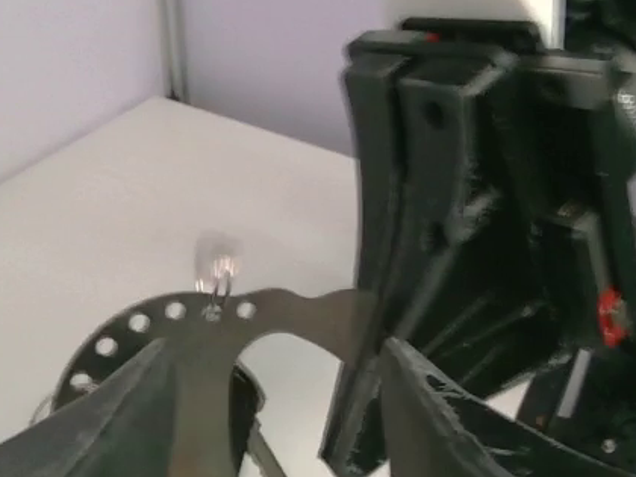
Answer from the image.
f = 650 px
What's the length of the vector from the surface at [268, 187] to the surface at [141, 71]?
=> 0.338 m.
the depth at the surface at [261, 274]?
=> 0.743 m.
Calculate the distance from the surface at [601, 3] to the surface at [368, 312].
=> 0.113 m.
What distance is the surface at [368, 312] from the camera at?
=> 0.189 m.
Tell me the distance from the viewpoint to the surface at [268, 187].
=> 0.884 m.
